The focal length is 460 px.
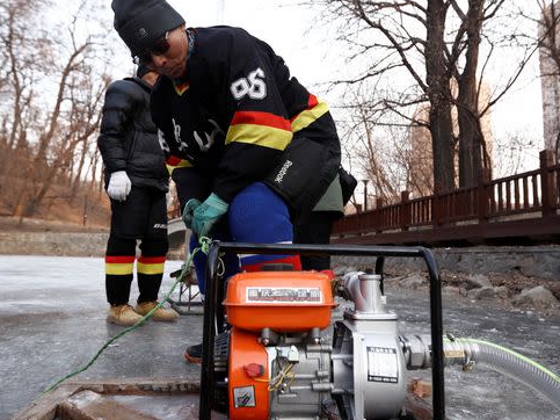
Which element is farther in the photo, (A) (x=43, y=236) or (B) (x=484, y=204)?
(A) (x=43, y=236)

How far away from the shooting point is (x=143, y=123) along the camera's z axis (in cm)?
354

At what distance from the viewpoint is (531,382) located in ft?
4.45

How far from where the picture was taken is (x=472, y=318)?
13.4ft

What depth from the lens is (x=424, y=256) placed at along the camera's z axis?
1231mm

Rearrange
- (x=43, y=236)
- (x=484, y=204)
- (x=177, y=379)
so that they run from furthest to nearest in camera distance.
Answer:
(x=43, y=236)
(x=484, y=204)
(x=177, y=379)

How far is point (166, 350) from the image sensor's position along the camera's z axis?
103 inches

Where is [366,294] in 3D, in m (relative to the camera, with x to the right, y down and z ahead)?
(0.26, 0.25, 1.36)

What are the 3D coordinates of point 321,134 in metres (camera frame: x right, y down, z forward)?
(0.18, -0.34, 2.00)

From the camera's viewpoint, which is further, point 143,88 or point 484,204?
point 484,204

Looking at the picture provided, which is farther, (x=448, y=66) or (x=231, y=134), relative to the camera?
(x=448, y=66)

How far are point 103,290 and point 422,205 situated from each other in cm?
846

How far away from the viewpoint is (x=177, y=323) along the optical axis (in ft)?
11.7

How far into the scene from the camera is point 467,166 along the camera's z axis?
39.1ft

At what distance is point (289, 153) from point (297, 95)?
34 centimetres

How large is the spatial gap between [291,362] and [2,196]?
36.7m

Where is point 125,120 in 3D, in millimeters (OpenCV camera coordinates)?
(-1170, -684, 3458)

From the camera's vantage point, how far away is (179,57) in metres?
1.90

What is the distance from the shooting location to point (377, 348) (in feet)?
4.15

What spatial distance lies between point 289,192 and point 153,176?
1977 mm

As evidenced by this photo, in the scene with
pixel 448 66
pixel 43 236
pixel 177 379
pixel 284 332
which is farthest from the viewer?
pixel 43 236

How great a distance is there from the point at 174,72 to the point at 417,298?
16.0ft

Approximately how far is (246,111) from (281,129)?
15 centimetres
